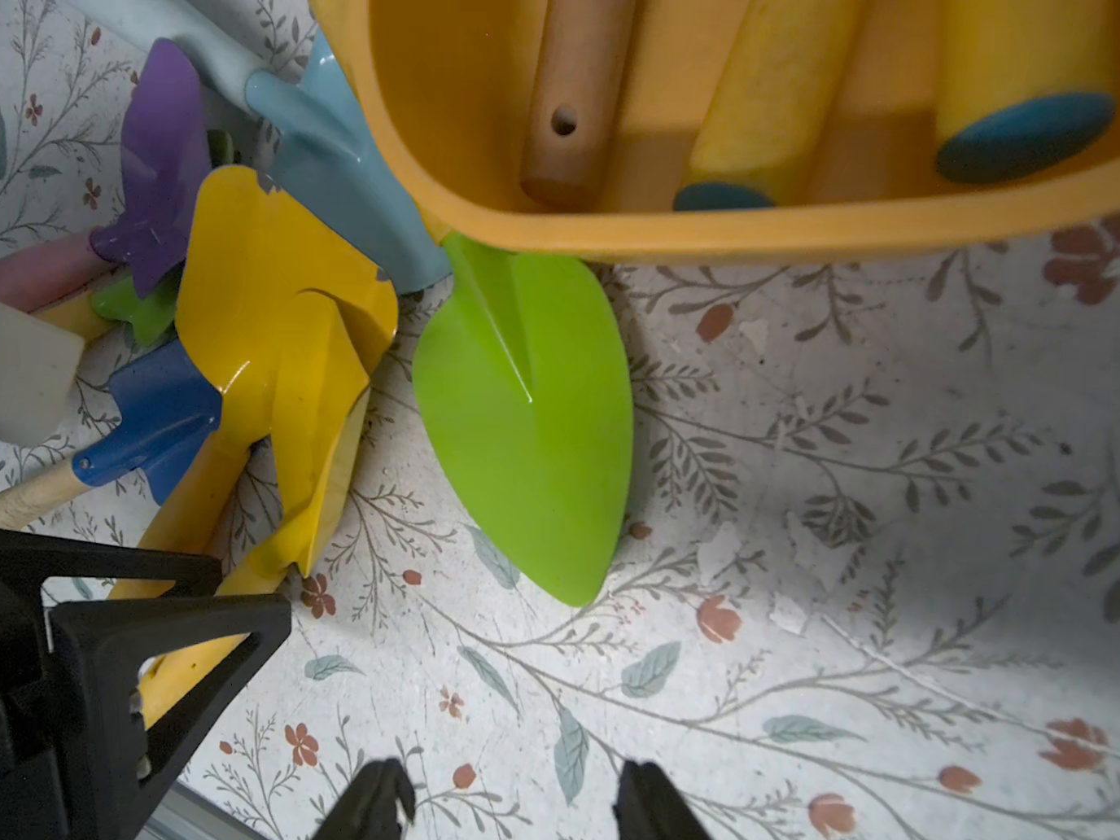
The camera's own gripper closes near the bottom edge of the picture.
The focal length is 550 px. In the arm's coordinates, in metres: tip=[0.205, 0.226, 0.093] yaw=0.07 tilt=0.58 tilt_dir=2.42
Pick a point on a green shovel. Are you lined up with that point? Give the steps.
Green shovel: at (527, 423)
Going straight down, the gripper lands at: (633, 634)
Error right in the image ≈ -0.035 m
Error up in the image ≈ 0.063 m
Image right, in the arm's axes = (cos(yaw), sin(yaw)) = (cos(0.07), sin(0.07)) = (0.998, 0.070)
Image up, in the arm's axes = (-sin(yaw), cos(yaw)) = (-0.070, 0.998)
Move = error right * image right + error up * image up = -0.035 * (0.998, 0.070) + 0.063 * (-0.070, 0.998) = (-0.039, 0.060) m
Goal = tip + move = (0.205, 0.226) + (-0.039, 0.060) = (0.166, 0.286) m
Length of the move = sqrt((-0.039)^2 + 0.060^2) = 0.072 m
Lined up (within 0.02 m)? 0.072 >= 0.02, so no
